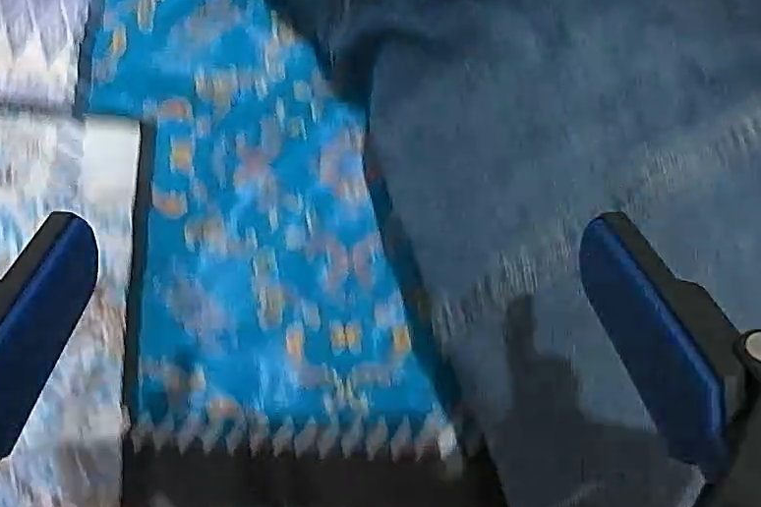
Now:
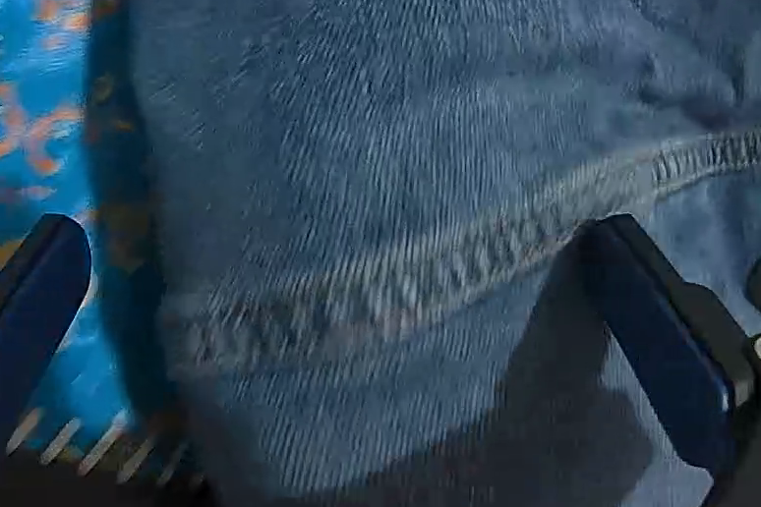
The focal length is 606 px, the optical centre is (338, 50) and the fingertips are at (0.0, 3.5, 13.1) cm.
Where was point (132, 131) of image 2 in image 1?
[409, 238]
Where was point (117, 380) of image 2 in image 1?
[429, 390]
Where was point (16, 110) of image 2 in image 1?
[340, 250]
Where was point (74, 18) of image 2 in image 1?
[357, 188]
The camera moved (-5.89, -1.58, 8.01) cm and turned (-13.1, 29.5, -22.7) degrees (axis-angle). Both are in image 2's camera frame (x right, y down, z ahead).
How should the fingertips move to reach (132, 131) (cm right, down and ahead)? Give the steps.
Same point in image 1: (409, 238)
Lens distortion: too large to triangulate
Estimated depth ≈ 14.2 cm
Right of the camera ≈ -5.1 cm
Down from the camera ≈ 2.0 cm
Offset = (right, down, depth) − fingertips = (-5.1, 2.0, 14.2) − (0.0, 3.5, 13.1) = (-5.1, -1.5, 1.1) cm
Would closing now pinch that exact spot? no
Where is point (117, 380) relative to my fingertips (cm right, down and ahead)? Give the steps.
Same point in image 1: (429, 390)
Lens distortion: large, but it has little effect on this depth
Without the rotation = (429, 390) rotated by (13.1, -29.5, 22.7) degrees = (2, 198)
Shift in y = 198 − 380 = -182 px
Pixels from centre = 198 − 50 = 148 px
Depth = (focal length × move down − pixels from centre × move ahead) ÷ shift = (606 × (-1.58) − 148 × 8.01) ÷ (-182) = (-957.48 − 1185.48) ÷ (-182) = -2142.96 ÷ (-182) = 11.8 cm
Right of the camera ≈ -5.1 cm
Down from the camera ≈ 7.6 cm
Offset = (right, down, depth) − fingertips = (-5.1, 7.6, 11.8) − (0.0, 3.5, 13.1) = (-5.1, 4.1, -1.3) cm
Would closing now pinch that exact spot? no
